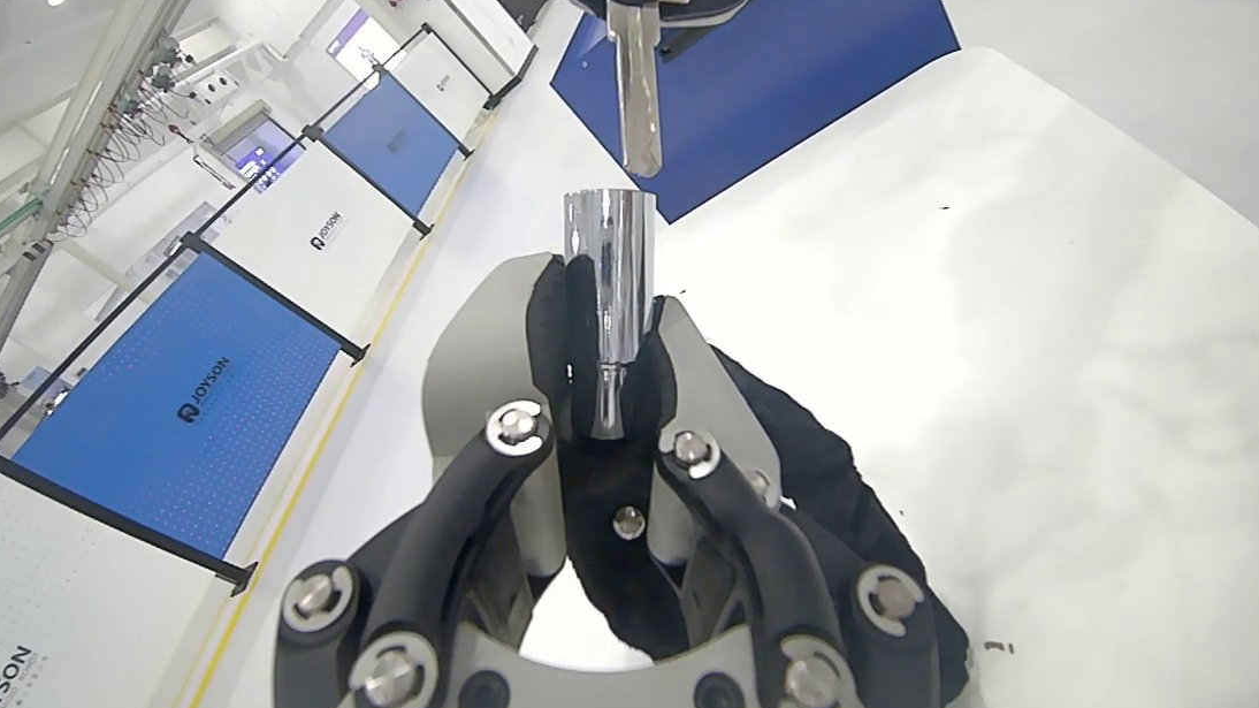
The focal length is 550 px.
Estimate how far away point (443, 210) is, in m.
4.705
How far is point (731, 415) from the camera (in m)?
0.099
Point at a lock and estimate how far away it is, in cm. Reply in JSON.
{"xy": [607, 248], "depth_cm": 11.2}
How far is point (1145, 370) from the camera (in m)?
0.267
